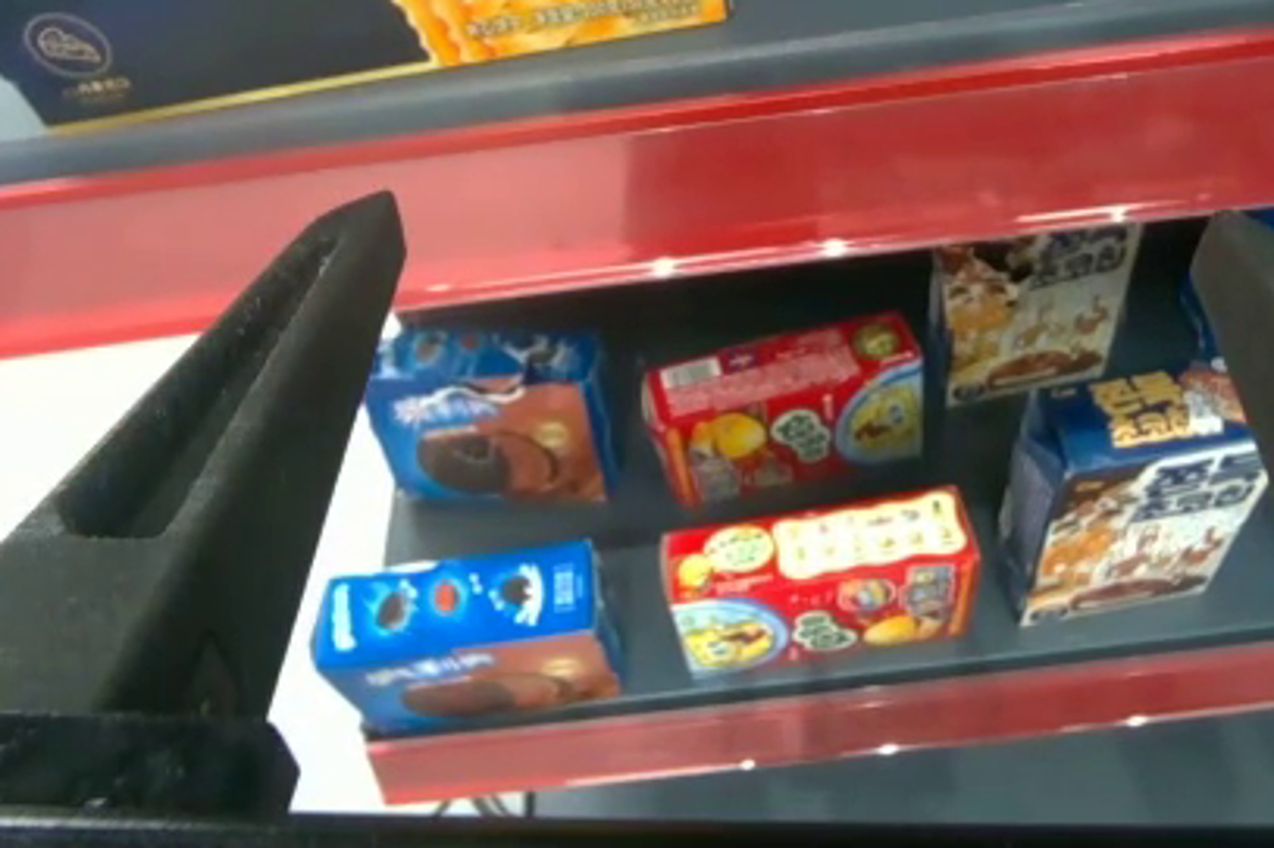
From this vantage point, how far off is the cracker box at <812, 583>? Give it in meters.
Roughly 0.463 m from the viewpoint.
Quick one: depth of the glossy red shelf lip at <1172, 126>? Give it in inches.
The camera is 9.0 in from the glossy red shelf lip at <1172, 126>.
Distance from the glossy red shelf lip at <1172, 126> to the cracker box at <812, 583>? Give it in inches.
That's roughly 11.6 in.
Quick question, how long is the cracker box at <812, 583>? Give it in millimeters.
I'd put the cracker box at <812, 583> at 141 mm.
